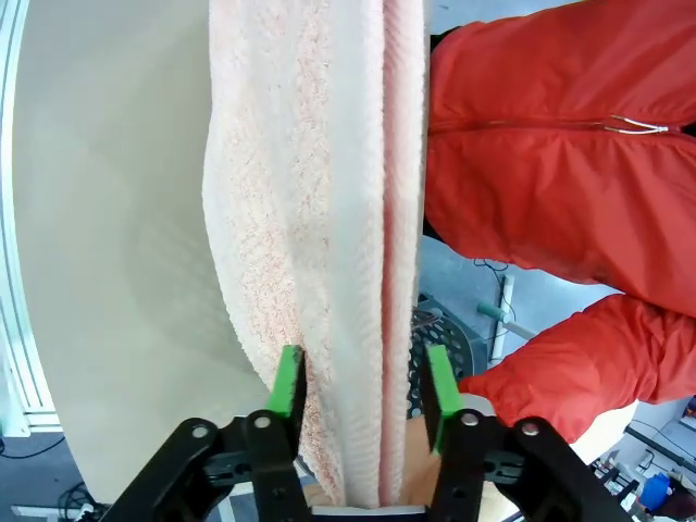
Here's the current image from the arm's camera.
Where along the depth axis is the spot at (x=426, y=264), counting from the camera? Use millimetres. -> 1787 millimetres or so.
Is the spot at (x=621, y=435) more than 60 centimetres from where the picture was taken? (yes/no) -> Yes
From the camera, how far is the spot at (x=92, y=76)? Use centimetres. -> About 37.3 centimetres.
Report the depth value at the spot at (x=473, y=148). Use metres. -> The spot at (x=473, y=148) sits about 0.492 metres away.
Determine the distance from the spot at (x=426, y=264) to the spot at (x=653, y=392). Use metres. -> About 1.466 metres, straight-line.
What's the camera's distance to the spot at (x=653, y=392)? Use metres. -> The depth is 0.330 metres.
